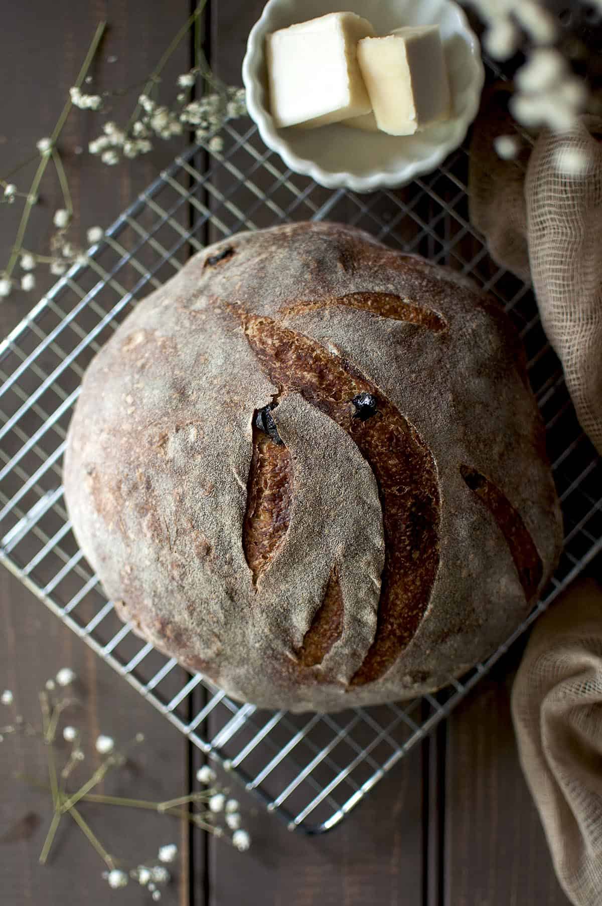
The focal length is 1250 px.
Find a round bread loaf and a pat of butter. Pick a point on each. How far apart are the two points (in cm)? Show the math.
Round bread loaf: pixel (315, 469), depth ~ 50.0 cm
Pat of butter: pixel (317, 70), depth ~ 54.3 cm
Gap across the image ~ 17.3 cm
Depth gap = 54.3 - 50.0 = 4.3 cm
Distance = sqrt(gap across the image**2 + depth gap**2) = sqrt(17.3**2 + 4.3**2) = 17.8 cm
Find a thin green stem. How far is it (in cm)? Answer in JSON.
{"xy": [148, 806], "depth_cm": 64.6}
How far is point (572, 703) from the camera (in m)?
0.574
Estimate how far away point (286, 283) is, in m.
0.520
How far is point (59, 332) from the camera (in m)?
0.636
